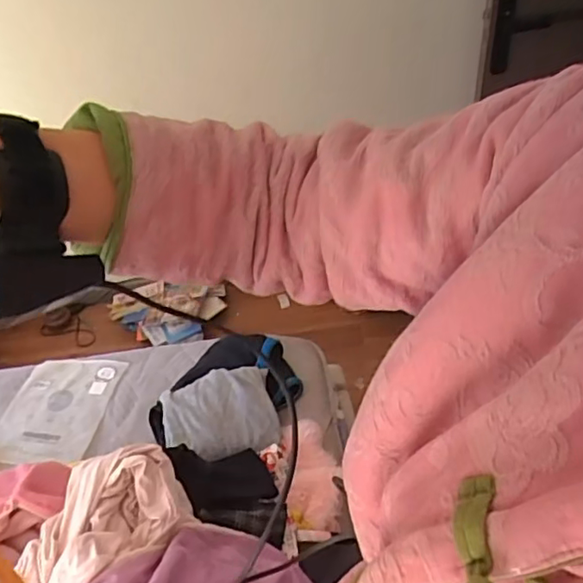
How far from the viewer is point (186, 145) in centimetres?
35.5

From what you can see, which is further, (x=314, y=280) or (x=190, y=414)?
(x=190, y=414)

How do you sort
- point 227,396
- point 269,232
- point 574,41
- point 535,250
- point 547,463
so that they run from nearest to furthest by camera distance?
point 547,463
point 535,250
point 269,232
point 227,396
point 574,41

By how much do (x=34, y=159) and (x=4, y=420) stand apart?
1158mm

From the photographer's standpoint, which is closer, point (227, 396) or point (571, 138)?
point (571, 138)

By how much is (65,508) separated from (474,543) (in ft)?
2.200

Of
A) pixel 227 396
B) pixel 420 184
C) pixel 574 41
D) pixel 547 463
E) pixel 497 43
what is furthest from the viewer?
pixel 497 43

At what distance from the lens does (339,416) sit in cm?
122.1

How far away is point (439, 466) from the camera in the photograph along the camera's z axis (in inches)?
9.89

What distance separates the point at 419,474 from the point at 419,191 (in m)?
0.152

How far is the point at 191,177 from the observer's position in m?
0.349

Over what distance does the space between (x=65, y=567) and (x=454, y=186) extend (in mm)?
653

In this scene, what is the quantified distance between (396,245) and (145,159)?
0.153 meters

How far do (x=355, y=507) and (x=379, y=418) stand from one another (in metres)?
0.076

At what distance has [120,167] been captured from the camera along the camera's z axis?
326 mm

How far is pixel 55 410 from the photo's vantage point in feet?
4.105

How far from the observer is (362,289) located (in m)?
0.381

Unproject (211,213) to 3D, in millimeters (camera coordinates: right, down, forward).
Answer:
(-51, -49, 366)

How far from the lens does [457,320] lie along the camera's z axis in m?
0.263

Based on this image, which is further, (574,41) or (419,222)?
(574,41)

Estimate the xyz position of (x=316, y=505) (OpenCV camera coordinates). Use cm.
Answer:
(4.3, 37.1, 98.0)

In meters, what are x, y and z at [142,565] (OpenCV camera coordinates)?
(-0.184, 0.340, 0.706)

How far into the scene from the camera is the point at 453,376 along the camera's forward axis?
0.278 metres
